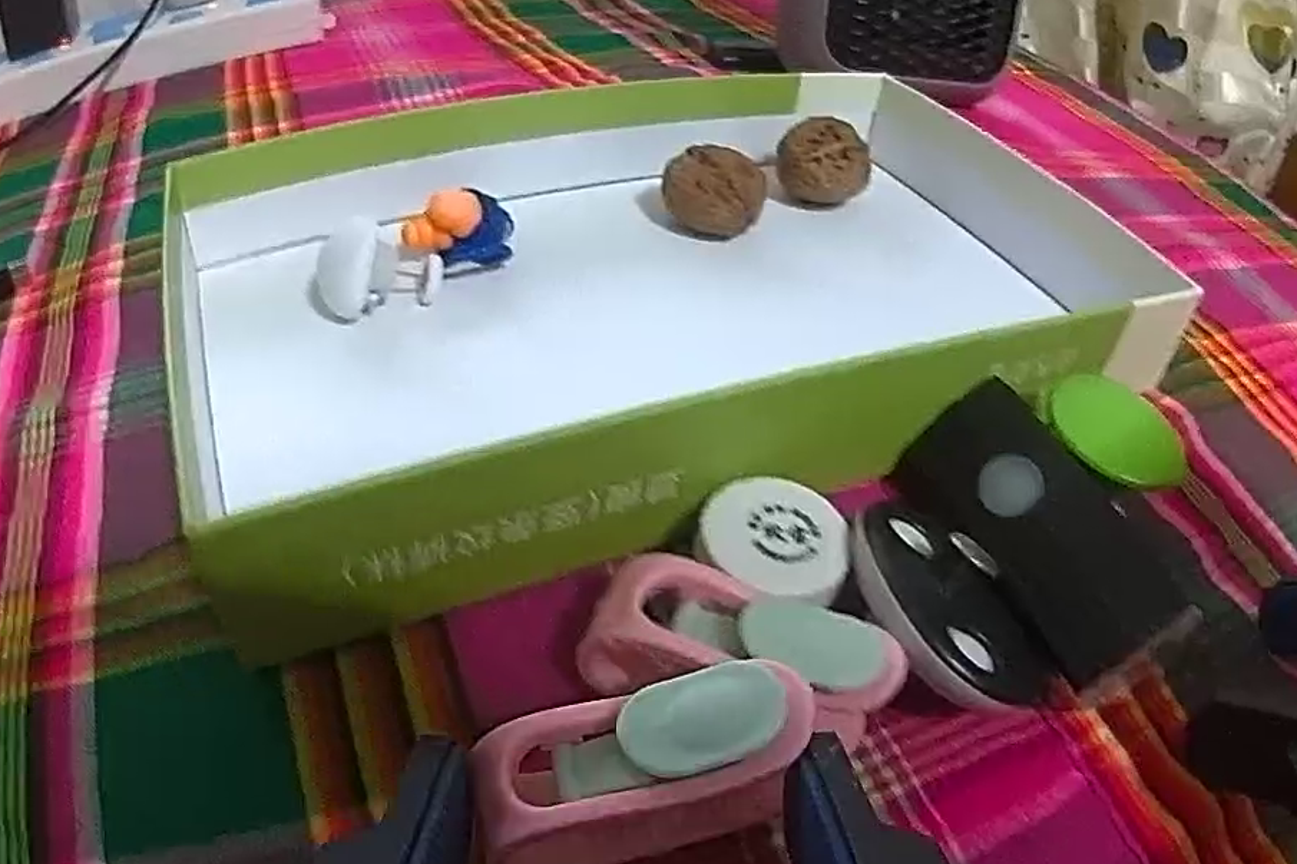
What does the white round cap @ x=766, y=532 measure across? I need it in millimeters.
26

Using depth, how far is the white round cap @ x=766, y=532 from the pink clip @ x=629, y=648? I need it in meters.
0.034

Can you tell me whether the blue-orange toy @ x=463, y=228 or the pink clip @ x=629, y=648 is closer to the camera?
pink clip

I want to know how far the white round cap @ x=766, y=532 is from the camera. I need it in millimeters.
150

